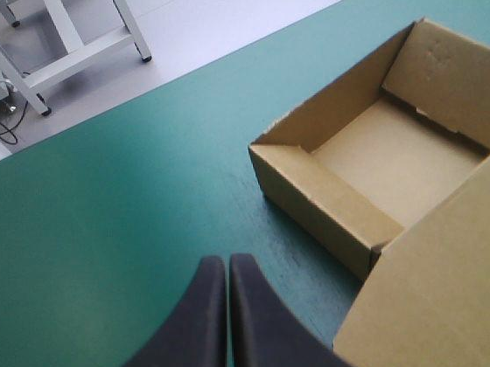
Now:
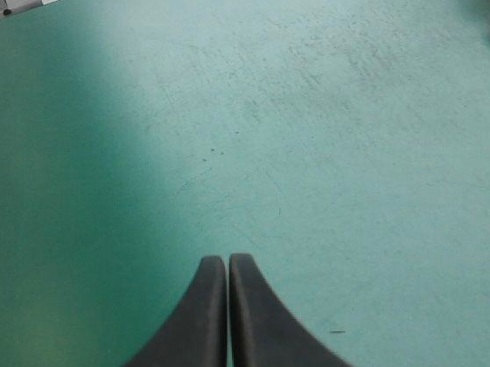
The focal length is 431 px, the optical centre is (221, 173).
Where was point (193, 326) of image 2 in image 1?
on the gripper
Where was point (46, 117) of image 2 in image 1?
[124, 259]
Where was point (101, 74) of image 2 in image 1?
[160, 210]
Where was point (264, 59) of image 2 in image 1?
hidden
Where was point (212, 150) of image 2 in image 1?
hidden
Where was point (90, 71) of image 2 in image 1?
[150, 205]
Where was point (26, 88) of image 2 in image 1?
[100, 225]
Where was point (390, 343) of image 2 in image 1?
out of view
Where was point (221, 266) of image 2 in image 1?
on the gripper
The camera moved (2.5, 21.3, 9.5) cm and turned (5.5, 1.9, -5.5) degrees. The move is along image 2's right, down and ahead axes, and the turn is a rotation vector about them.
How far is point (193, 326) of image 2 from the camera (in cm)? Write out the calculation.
Match in image 1: it moves with the camera, so can't triangulate
Estimated depth ≈ 8.1 cm
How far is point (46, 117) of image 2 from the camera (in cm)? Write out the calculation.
Match in image 1: (124, 259)
Lens distortion: small
Corrected for the turn = (124, 259) rotated by (-5.5, -1.9, 5.5) degrees = (96, 293)
Parallax in y = 293 − 117 = 176 px
Pixels from centre = 293 − 173 = 120 px
Depth = (focal length × move down − pixels from centre × move ahead) ÷ parallax = (431 × 21.3 − 120 × 9.5) ÷ 176 = (9180.3 − 1140) ÷ 176 = 8040.3 ÷ 176 = 45.7 cm
